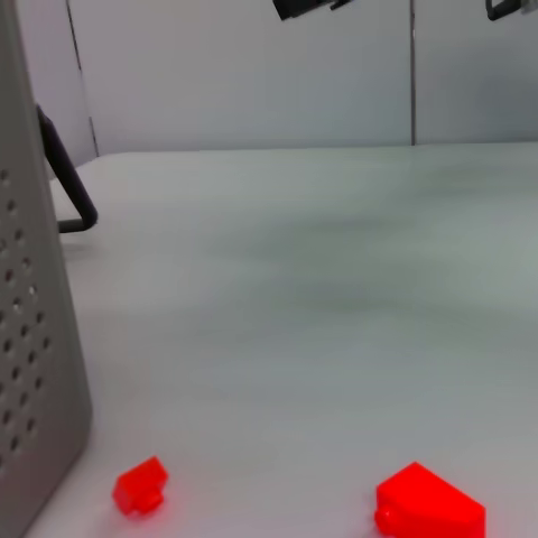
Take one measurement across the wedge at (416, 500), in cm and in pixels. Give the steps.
Physical span ≈ 3.2 cm
Edge pixels: (377, 500), (475, 500)
Span in pixels = 475 - 377 = 98 px
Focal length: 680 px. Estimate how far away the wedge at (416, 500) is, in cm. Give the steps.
Depth = focal length · physical span / span in pixels = 680 · 3.2 / 98 = 22.2 cm
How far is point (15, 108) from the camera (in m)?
0.225
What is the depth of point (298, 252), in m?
0.478
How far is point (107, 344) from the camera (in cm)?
37.2
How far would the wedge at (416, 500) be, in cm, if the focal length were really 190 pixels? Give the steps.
Depth = focal length · physical span / span in pixels = 190 · 3.2 / 98 = 6.2 cm
